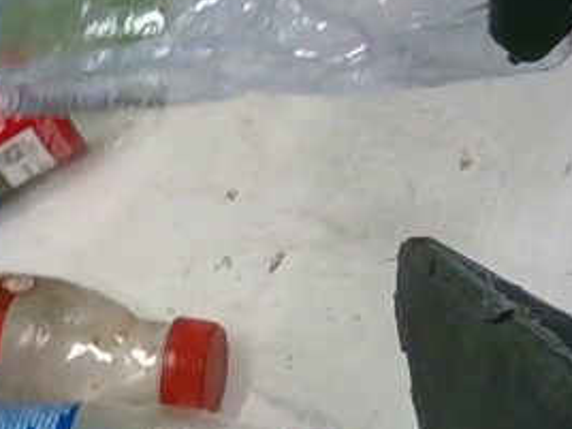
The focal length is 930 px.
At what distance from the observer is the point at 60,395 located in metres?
0.37

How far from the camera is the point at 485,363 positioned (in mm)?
113

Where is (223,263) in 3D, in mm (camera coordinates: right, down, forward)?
(-30, 22, 430)

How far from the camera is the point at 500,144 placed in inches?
17.08

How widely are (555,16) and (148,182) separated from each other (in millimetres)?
290

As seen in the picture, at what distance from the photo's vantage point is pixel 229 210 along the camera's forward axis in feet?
1.46

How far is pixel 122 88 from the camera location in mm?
217

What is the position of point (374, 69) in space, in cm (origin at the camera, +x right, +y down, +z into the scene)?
(2.0, -3.4, 22.0)

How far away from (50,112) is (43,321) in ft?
0.58

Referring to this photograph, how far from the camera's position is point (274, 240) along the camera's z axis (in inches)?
16.95

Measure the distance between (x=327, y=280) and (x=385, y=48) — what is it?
0.21m

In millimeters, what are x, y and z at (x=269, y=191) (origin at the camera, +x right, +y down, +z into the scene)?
(-9, -12, 445)

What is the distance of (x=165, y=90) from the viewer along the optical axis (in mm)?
219

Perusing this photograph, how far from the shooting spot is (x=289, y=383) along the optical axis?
15.47 inches

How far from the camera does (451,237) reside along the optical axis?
1.357 feet

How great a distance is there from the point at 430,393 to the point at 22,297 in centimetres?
27.7
